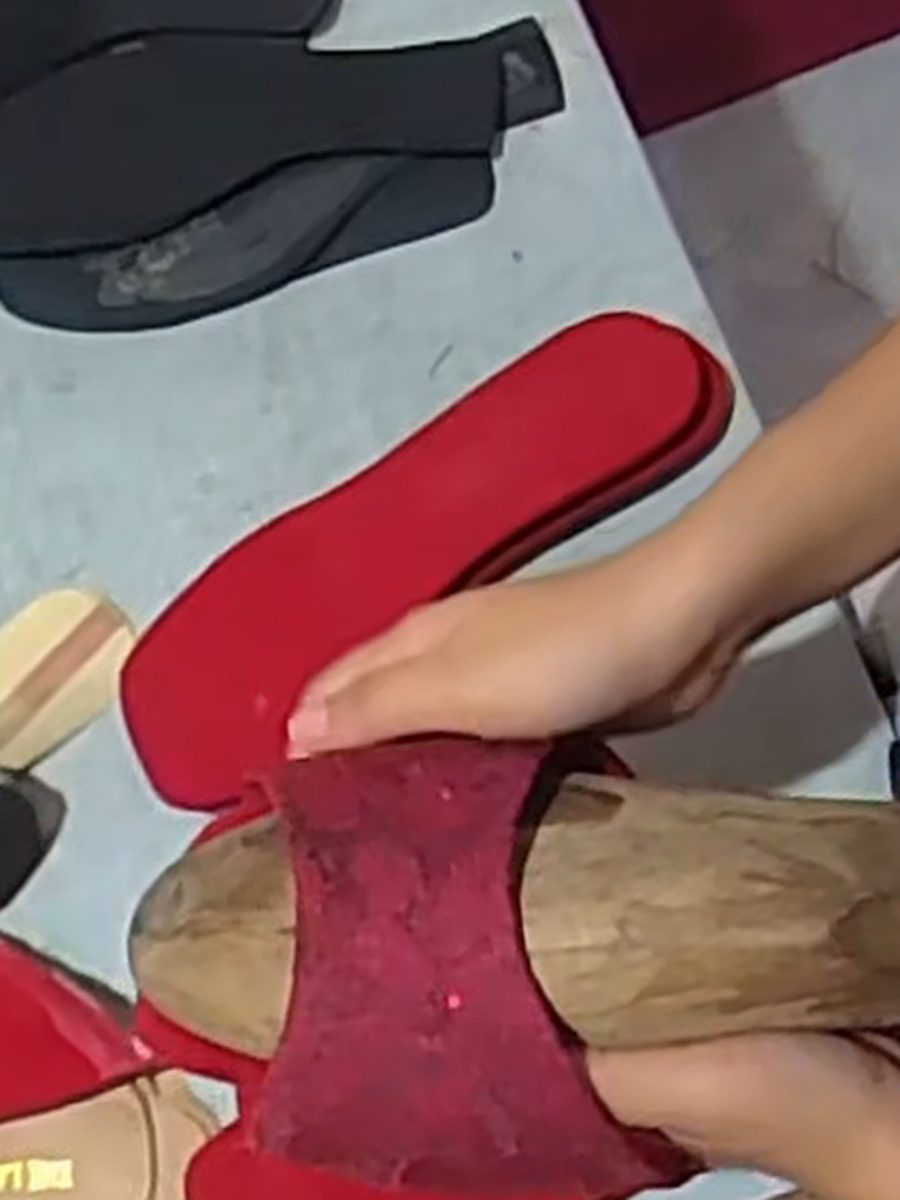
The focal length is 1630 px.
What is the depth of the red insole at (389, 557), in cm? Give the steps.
Edges: (135, 753), (696, 338)
Physical span ≈ 25.2 cm
Span in pixels = √((696 - 135)² + (753 - 338)²) = 698 px
Distance = focal length · physical span / span in pixels = 1630 · 25.2 / 698 = 58.8 cm
